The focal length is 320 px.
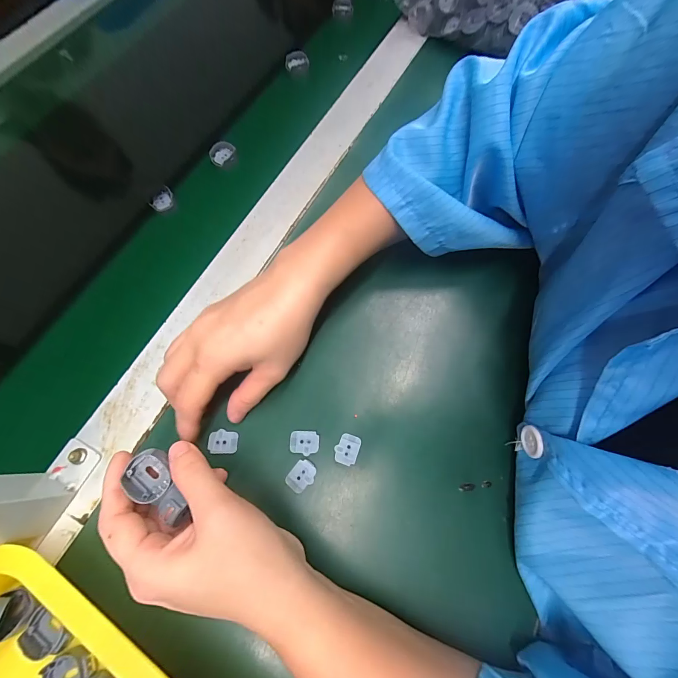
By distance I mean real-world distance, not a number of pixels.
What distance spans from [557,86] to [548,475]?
229 millimetres

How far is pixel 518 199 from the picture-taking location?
0.788ft

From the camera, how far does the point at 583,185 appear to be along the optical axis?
201 millimetres

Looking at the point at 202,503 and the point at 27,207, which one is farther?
the point at 27,207

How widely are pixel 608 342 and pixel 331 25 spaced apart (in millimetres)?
531

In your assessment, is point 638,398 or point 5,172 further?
point 5,172

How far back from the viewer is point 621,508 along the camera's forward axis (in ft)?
0.525

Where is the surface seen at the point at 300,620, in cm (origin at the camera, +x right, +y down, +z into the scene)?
(-1.9, 13.7, 15.8)

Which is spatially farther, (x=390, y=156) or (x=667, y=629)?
(x=390, y=156)

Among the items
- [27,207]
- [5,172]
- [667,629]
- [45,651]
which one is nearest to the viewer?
[667,629]

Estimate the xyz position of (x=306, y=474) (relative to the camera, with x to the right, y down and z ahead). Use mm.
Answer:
(-24, 98, 235)

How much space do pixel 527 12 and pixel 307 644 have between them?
569mm

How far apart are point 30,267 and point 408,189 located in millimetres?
1381

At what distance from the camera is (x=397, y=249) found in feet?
0.965

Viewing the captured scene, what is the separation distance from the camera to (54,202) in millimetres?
964

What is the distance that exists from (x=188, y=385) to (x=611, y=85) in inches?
11.46

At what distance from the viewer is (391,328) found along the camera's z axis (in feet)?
0.915

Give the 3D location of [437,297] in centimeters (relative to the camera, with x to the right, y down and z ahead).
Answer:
(8.7, -3.6, 28.5)

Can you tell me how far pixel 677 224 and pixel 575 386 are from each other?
0.097 meters

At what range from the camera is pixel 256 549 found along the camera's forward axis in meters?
0.165

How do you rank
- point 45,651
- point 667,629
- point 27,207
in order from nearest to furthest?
point 667,629
point 45,651
point 27,207

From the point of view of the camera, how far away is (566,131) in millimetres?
194

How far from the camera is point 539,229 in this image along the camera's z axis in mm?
244
